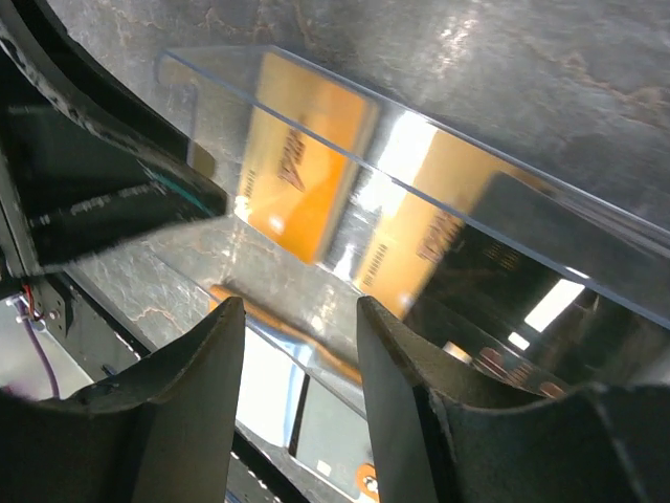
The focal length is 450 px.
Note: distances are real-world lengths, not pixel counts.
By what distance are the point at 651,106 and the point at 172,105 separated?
0.739 ft

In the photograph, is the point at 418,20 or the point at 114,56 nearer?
the point at 418,20

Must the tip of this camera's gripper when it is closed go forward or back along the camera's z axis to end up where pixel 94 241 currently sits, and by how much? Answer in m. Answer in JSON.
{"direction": "forward", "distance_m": 0.020}

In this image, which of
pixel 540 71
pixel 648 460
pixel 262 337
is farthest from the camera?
pixel 262 337

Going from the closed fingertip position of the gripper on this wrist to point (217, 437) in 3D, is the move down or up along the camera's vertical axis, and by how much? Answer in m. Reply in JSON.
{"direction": "down", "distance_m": 0.023}

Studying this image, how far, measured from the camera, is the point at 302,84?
0.204 metres

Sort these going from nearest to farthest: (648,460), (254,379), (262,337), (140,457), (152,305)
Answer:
(648,460) < (140,457) < (262,337) < (254,379) < (152,305)

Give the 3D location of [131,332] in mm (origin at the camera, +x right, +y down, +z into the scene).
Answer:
(-188, 75, 404)

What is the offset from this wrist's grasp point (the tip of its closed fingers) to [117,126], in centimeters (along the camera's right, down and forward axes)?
(-6.3, -6.1, 0.1)

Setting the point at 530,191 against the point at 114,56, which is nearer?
the point at 530,191

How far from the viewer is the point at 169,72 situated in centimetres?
24.7

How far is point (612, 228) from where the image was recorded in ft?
0.525

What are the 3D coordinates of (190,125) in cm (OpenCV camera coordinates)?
(-8.3, -7.2, 25.4)

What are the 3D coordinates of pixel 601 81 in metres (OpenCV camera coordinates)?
(0.083, -0.053, 0.146)

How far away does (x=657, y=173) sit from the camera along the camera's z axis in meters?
0.147

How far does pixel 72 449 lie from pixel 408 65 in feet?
0.557

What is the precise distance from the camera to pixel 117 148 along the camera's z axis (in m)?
0.155

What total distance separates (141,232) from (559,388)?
0.602 ft

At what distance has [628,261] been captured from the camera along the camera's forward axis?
161 millimetres

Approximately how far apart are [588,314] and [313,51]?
0.502ft

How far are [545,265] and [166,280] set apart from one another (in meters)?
0.257

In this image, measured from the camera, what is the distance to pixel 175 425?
0.219 ft

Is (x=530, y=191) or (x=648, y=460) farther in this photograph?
(x=530, y=191)

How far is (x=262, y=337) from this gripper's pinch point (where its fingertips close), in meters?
0.140

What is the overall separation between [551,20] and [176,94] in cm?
19.1

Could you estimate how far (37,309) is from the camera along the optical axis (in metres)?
0.488

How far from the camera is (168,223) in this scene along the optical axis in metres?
0.185
